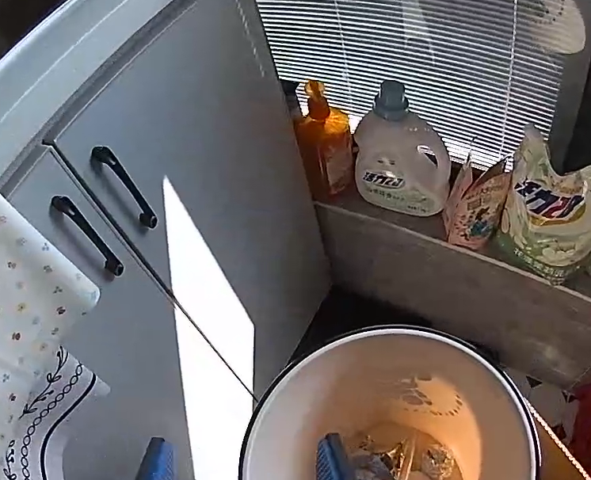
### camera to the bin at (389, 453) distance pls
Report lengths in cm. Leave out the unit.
53.4

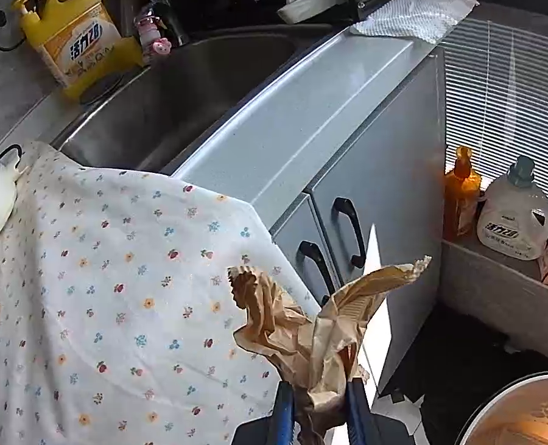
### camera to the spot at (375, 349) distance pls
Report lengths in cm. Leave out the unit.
69.1

